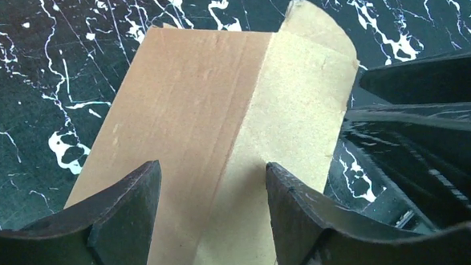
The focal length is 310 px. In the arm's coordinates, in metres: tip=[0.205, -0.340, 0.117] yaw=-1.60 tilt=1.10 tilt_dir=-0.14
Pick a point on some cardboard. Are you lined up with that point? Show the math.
Cardboard: at (211, 103)
Going straight down, the gripper lands at: (210, 170)
Error right in the image ≈ 0.002 m
Error up in the image ≈ 0.036 m
Image right, in the arm's axes = (cos(yaw), sin(yaw)) = (cos(-1.60), sin(-1.60)) = (-0.029, -1.000)
Image up, in the arm's axes = (-sin(yaw), cos(yaw)) = (1.000, -0.029)
Move = error right × image right + error up × image up = 0.002 × (-0.029, -1.000) + 0.036 × (1.000, -0.029) = (0.036, -0.003) m
Goal = tip + move = (0.205, -0.340) + (0.036, -0.003) = (0.241, -0.343) m
Length of the move = √(0.036² + (-0.003)²) = 0.036 m
Lined up (within 0.02 m)? 0.036 ≥ 0.02, so no
